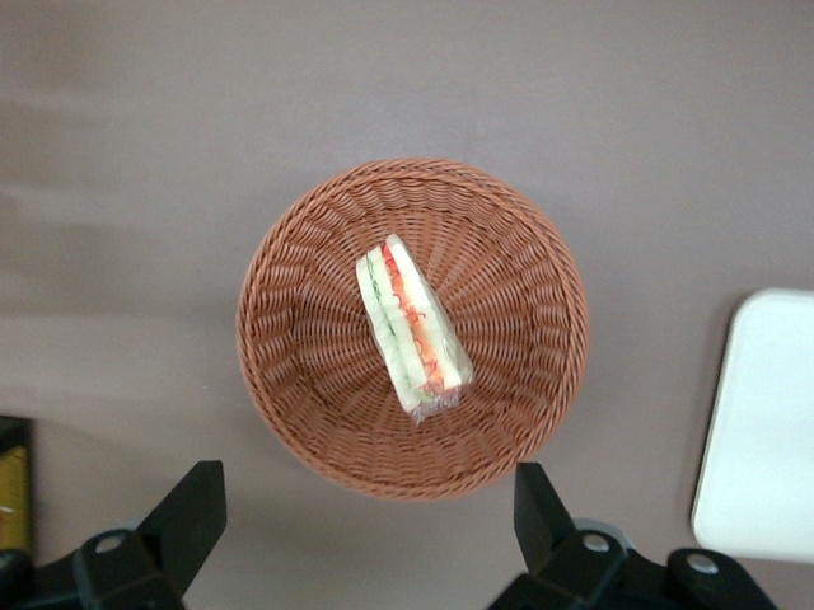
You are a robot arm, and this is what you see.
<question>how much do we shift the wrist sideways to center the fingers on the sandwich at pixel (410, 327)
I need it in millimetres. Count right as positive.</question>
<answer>+13</answer>
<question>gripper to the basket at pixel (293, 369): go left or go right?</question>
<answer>left</answer>
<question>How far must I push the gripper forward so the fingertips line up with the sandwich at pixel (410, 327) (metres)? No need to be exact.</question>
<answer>0.21</answer>
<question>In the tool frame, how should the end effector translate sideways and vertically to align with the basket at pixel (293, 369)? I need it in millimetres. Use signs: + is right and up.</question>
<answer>[-95, -49]</answer>
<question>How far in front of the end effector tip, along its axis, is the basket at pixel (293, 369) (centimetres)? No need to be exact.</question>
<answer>29</answer>
